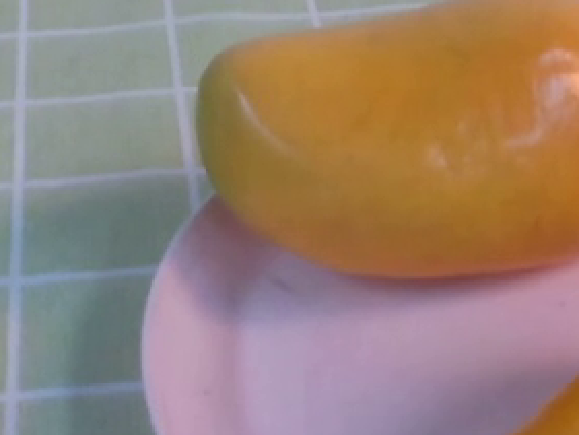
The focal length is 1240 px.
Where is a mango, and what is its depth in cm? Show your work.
Location: (495, 128)
Edges: (421, 7), (475, 276)
Size in the image = √((475 - 421)² + (276 - 7)²) = 274 px
Real size ≈ 6.3 cm
Distance = focal length · real size / size in the image = 1240 · 6.3 / 274 = 28.5 cm
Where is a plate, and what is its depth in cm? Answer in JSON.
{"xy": [326, 405], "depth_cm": 27.9}
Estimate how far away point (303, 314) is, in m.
0.301
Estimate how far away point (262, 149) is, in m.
0.272
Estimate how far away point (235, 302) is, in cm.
30.2
